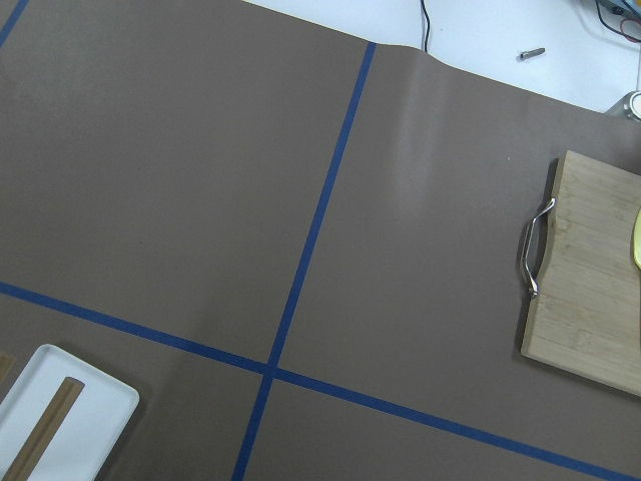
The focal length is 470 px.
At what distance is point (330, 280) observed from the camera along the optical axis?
481mm

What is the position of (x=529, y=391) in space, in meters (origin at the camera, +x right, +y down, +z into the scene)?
(0.210, 0.149, 0.469)

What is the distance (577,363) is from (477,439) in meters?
0.127

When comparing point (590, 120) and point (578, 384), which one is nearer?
point (578, 384)

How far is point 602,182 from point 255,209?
38.8 cm

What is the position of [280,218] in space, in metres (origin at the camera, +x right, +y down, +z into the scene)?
(-0.042, -0.026, 0.494)

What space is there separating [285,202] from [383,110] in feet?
0.527

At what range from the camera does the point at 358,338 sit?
468 millimetres

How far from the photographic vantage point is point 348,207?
504 mm

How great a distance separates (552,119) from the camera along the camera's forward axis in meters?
0.557

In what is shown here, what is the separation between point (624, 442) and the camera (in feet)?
1.520

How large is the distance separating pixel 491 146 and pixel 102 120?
43.6 centimetres

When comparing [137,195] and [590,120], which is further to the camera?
[590,120]

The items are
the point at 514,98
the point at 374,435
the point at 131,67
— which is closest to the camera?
the point at 374,435

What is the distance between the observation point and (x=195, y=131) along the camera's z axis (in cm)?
51.1

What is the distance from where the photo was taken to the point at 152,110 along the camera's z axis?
514mm

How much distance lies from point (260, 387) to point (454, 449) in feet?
0.640

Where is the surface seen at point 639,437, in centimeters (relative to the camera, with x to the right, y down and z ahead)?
(32.1, 19.6, 46.6)

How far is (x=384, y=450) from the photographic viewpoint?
442mm

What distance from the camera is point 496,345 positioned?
0.479 metres

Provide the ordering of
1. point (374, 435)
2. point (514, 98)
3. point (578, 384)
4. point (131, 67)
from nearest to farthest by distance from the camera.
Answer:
point (374, 435), point (578, 384), point (131, 67), point (514, 98)

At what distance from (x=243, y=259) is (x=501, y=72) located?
48.9 centimetres
